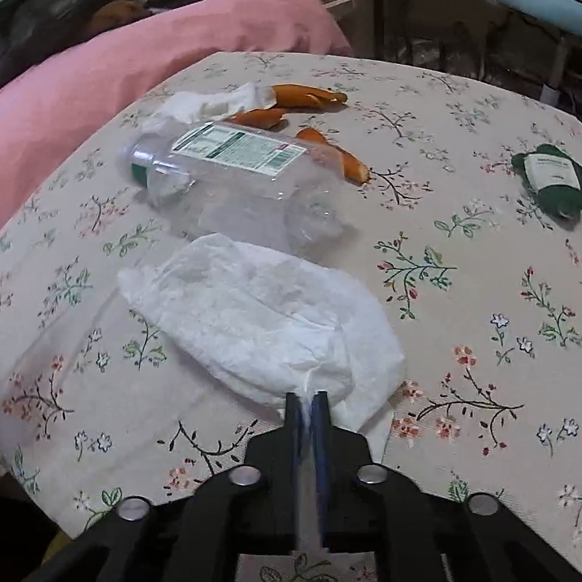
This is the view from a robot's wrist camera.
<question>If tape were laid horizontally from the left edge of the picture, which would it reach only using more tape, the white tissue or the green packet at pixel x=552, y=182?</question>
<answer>The green packet</answer>
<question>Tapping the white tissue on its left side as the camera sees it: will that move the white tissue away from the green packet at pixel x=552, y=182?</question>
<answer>No</answer>
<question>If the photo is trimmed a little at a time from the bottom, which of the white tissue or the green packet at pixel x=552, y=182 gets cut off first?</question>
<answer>The white tissue</answer>
